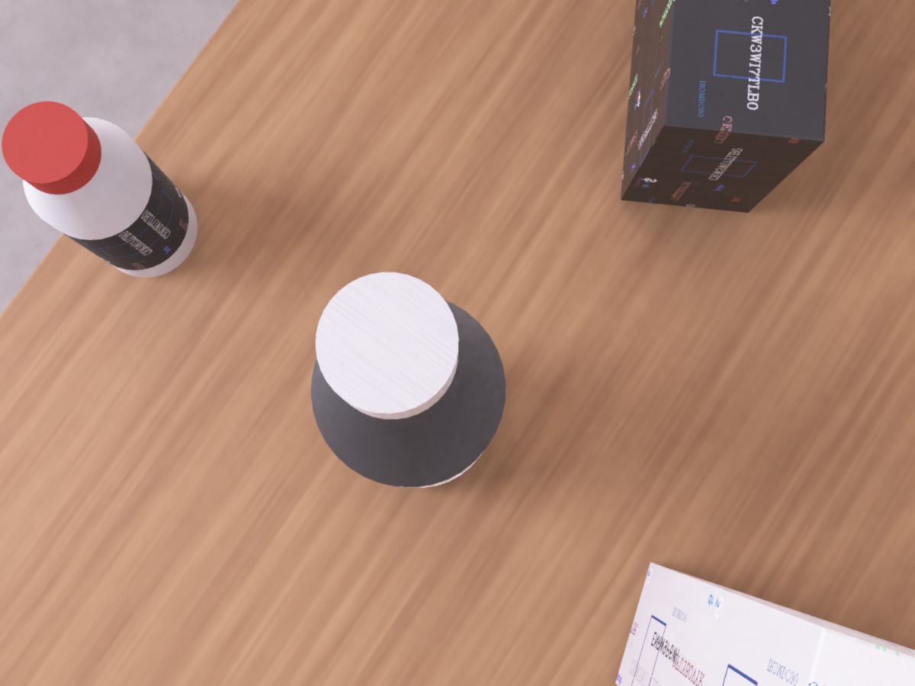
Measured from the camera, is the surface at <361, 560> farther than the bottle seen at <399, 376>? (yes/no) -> Yes
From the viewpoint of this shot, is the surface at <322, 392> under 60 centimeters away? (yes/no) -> Yes
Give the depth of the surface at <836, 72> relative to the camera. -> I'd estimate 45.2 centimeters.
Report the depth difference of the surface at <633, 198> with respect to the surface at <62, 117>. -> by 10.7 centimeters
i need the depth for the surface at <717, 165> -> Maybe 38.5 centimeters.
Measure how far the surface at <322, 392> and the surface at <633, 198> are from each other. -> Looks like 21.9 centimeters.
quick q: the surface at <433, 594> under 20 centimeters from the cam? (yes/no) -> No
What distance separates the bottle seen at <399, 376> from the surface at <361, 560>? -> 23.9 centimeters or so.
